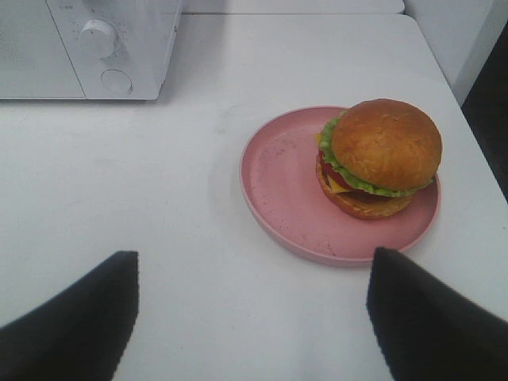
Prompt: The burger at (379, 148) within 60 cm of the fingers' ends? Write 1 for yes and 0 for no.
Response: 1

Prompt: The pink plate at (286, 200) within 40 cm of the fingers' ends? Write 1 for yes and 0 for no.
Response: 1

